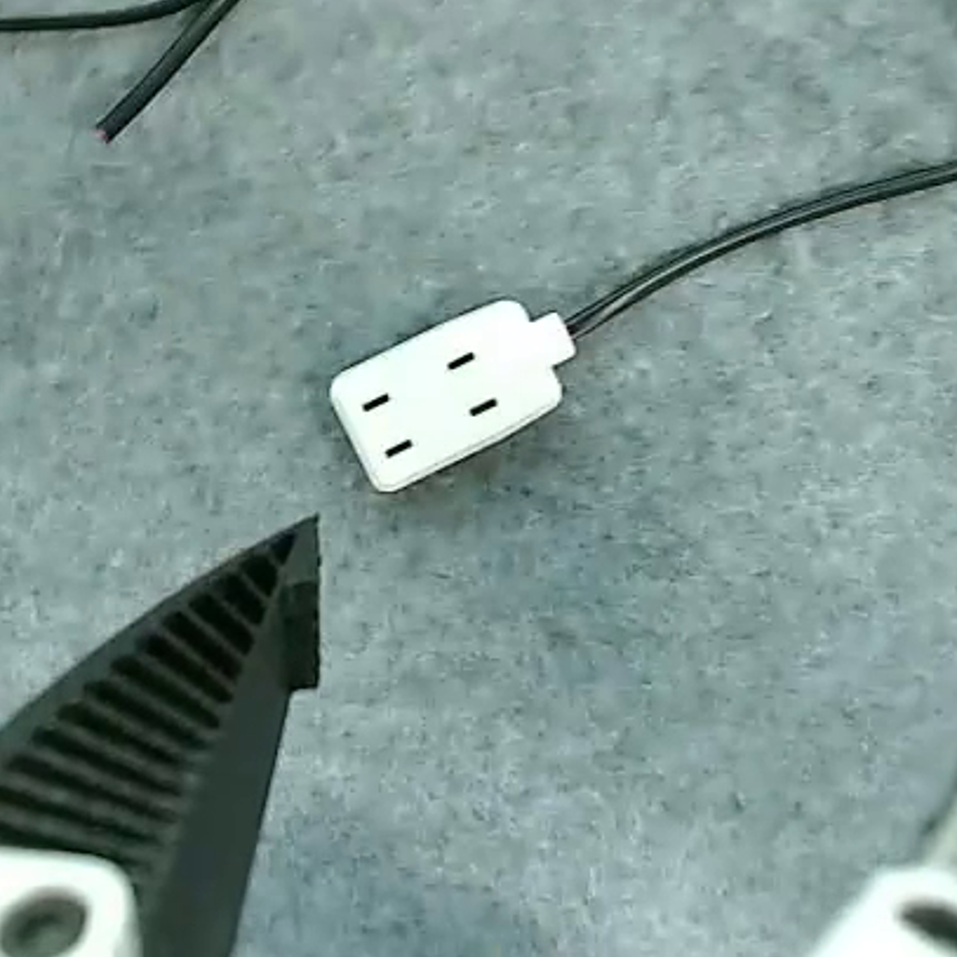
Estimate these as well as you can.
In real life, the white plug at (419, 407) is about 2.2 inches long.
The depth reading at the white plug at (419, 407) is 9.7 inches.
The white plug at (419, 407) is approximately 1.2 inches in width.
